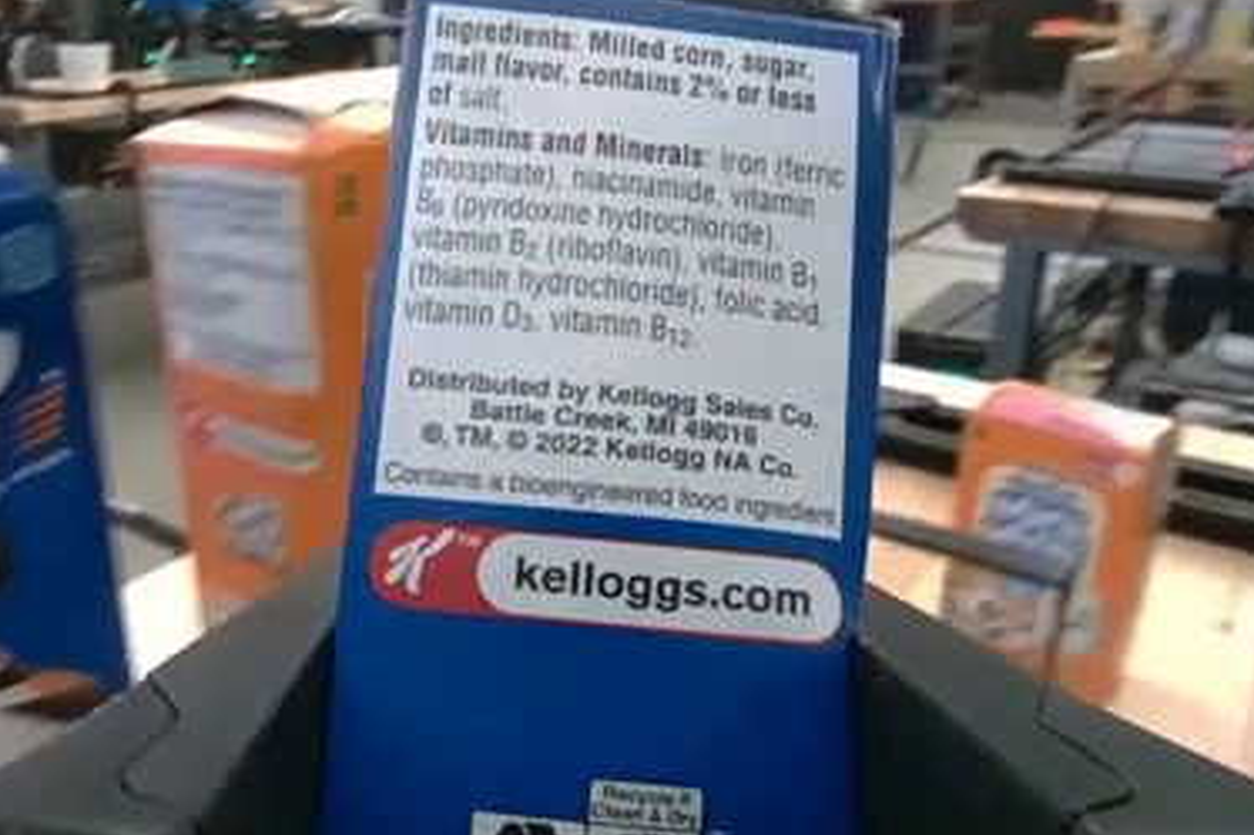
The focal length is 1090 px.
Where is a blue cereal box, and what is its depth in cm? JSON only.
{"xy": [591, 799], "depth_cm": 8.1}
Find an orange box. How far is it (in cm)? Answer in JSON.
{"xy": [1067, 461], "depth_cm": 43.7}
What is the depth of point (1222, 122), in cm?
180.1
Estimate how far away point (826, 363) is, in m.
0.086
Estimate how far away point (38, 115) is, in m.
2.919
